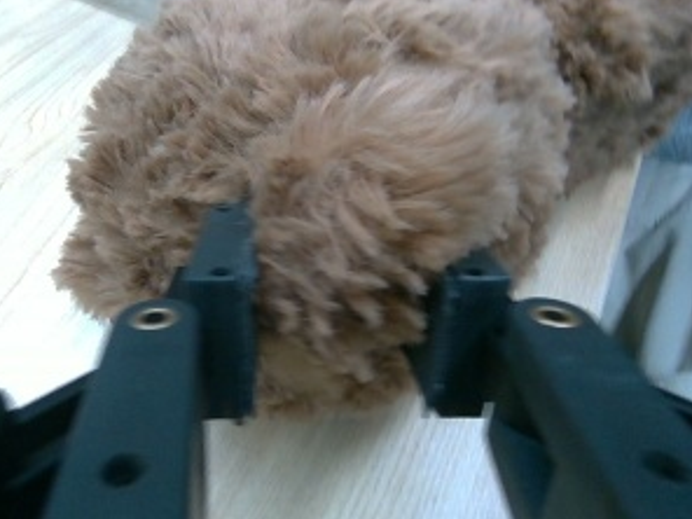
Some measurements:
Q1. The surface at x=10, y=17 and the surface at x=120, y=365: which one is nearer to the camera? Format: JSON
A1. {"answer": "surface at x=120, y=365"}

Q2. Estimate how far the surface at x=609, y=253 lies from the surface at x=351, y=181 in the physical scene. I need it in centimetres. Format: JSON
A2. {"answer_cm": 15.9}

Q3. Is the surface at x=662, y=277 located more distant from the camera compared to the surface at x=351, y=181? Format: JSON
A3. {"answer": true}

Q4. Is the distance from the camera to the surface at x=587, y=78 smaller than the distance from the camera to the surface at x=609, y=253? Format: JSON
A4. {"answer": true}

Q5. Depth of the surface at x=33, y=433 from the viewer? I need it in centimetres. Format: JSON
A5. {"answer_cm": 6.4}

